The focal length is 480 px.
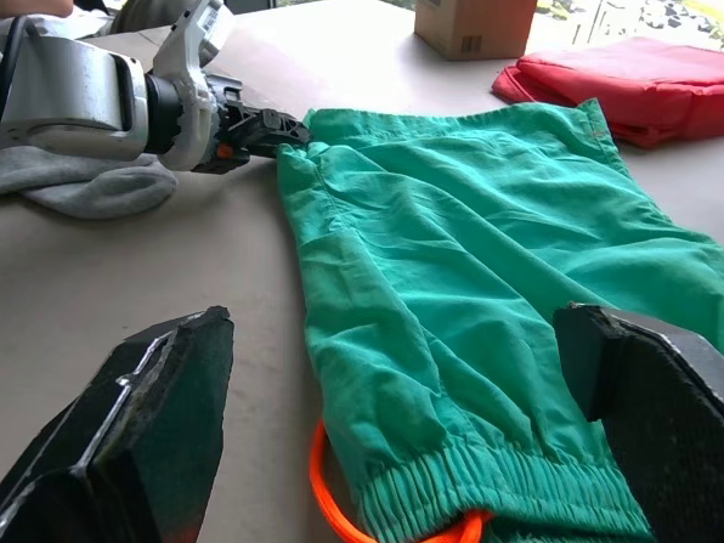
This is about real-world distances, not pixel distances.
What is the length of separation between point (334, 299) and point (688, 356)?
0.16 meters

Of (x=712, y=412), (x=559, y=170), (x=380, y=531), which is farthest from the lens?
(x=559, y=170)

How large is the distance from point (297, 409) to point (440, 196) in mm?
163

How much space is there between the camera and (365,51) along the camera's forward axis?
0.60 meters

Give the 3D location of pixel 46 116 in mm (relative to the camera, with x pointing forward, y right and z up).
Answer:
(232, -158, 78)

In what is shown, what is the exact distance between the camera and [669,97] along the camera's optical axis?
0.39 metres

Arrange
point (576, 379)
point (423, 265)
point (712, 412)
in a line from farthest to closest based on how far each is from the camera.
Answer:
1. point (423, 265)
2. point (576, 379)
3. point (712, 412)

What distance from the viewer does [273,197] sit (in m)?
0.35

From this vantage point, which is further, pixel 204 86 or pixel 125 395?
pixel 204 86

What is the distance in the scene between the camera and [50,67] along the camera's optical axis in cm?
23.3

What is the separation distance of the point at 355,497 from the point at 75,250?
249 millimetres

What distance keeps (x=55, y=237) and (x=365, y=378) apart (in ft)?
0.85

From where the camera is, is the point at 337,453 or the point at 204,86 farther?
the point at 204,86

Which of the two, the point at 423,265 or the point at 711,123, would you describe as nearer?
the point at 423,265

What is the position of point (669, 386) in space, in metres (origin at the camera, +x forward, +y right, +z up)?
(0.068, 0.044, -0.017)

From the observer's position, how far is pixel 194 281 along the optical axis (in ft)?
0.92

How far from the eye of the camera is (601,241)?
0.918 ft

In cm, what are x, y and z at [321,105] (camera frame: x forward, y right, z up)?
(46.9, -4.0, 16.5)

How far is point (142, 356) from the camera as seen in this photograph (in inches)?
2.81

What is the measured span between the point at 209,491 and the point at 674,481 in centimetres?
7.1

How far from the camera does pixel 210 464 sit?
0.262 feet

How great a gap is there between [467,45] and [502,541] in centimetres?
53.3

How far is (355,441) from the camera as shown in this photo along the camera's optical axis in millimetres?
160
